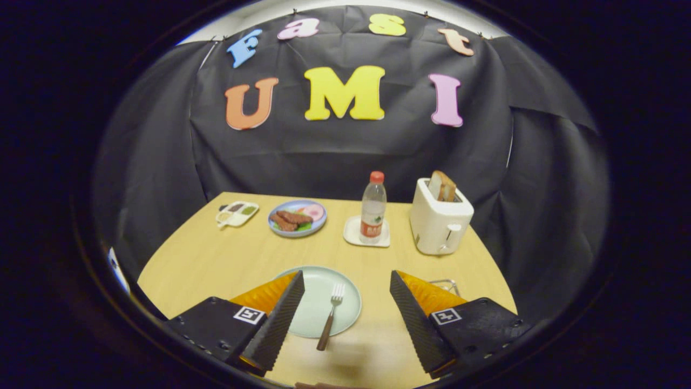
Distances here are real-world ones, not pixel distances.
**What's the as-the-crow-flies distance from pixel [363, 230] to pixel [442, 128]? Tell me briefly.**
Between pixel [363, 230] and pixel [442, 128], the distance is 0.62 m.

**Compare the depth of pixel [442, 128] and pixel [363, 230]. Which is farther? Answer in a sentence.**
Between pixel [442, 128] and pixel [363, 230], the object deeper in the scene is pixel [442, 128].

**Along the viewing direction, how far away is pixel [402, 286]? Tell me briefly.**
The z-distance from the camera to pixel [402, 286] is 0.11 m.

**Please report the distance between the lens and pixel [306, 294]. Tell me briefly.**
In camera coordinates, pixel [306, 294] has a depth of 0.31 m.

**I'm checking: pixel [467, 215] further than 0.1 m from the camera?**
yes

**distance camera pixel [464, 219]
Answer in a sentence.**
From where the picture was taken, pixel [464, 219] is about 0.34 m away.

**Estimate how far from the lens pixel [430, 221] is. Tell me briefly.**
The image puts pixel [430, 221] at a depth of 0.38 m.

